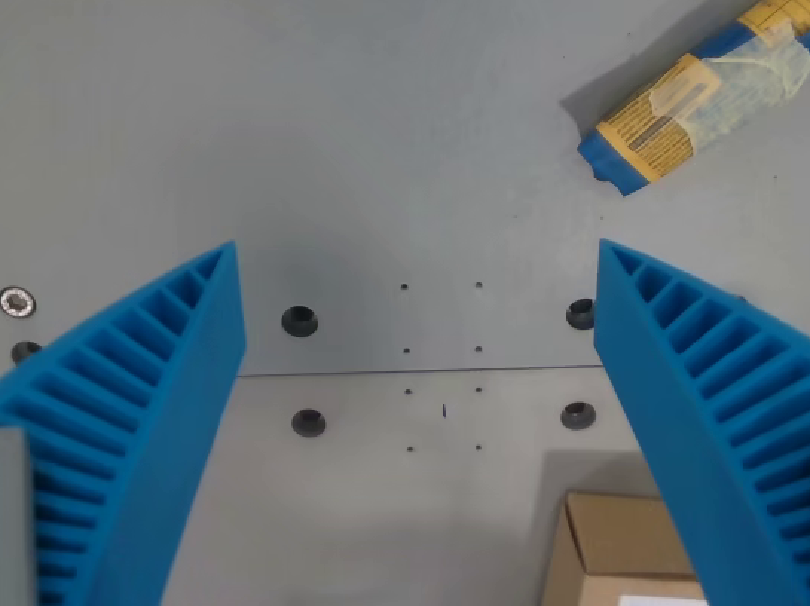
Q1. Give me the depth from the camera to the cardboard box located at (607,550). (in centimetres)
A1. about 44.8 centimetres

